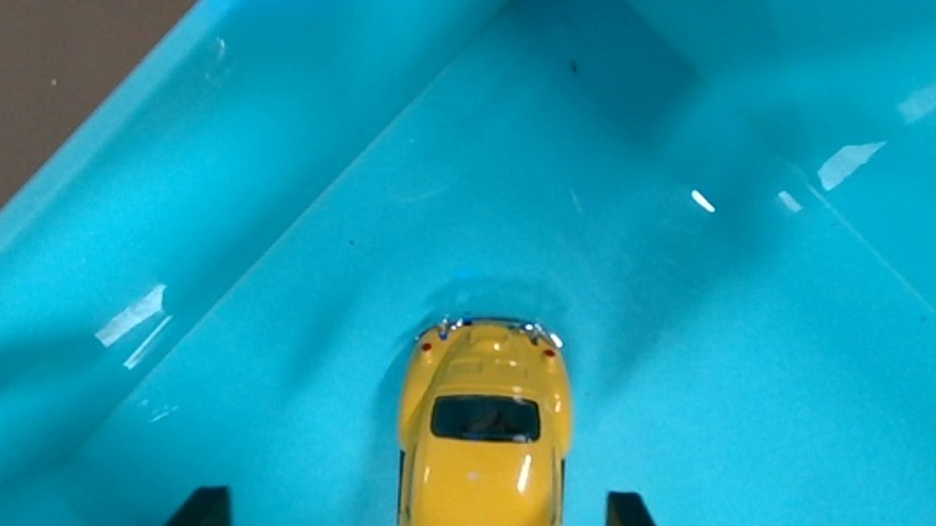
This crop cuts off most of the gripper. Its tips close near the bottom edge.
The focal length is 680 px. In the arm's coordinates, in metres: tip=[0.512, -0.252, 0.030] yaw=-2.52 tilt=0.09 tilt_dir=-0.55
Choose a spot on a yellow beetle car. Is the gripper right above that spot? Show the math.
Yellow beetle car: pixel (479, 516)
Where the gripper would land: (425, 505)
Error right in the image ≈ 0.013 m
Error up in the image ≈ -0.003 m
Image right, in the arm's axes = (cos(yaw), sin(yaw)) = (cos(-2.52), sin(-2.52)) = (-0.813, -0.582)
Image up, in the arm's axes = (-sin(yaw), cos(yaw)) = (0.582, -0.813)
Move = error right × image right + error up × image up = 0.013 × (-0.813, -0.582) + (-0.003) × (0.582, -0.813) = (-0.012, -0.005) m
Goal = tip + move = (0.512, -0.252) + (-0.012, -0.005) = (0.500, -0.257) m
Length of the move = √((-0.012)² + (-0.005)²) = 0.013 m
Lined up (within 0.02 m)? 0.013 < 0.02, so yes
